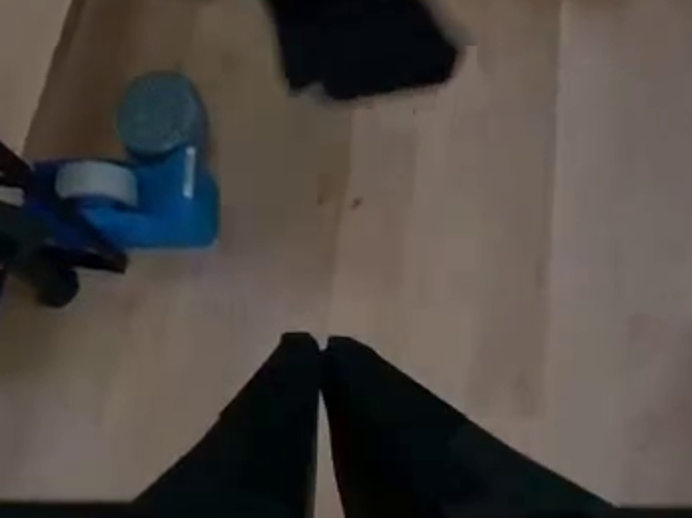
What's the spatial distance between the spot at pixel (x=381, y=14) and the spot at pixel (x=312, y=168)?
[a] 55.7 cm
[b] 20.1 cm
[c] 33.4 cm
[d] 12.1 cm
b
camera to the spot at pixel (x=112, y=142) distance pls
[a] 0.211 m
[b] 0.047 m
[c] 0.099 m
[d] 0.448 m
d
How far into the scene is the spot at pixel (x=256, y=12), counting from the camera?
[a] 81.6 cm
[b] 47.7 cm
b
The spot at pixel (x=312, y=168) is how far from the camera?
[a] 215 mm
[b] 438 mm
b
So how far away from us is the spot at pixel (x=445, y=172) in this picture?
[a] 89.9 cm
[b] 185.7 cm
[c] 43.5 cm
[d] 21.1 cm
c
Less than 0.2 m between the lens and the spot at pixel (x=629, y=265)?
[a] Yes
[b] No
b
